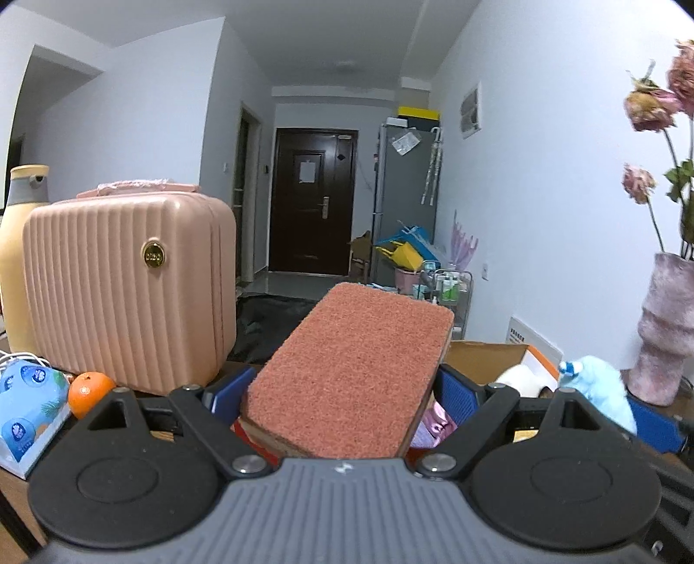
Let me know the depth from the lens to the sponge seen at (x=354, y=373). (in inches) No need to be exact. 5 inches.
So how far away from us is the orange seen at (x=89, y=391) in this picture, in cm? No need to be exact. 25 centimeters or so.
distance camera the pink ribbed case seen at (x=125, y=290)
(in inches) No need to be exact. I'd estimate 11 inches.
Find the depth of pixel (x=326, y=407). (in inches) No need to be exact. 5 inches from the camera.
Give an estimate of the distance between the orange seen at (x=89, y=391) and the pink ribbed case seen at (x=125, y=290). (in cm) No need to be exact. About 12 centimeters.
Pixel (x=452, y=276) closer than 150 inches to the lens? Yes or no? yes
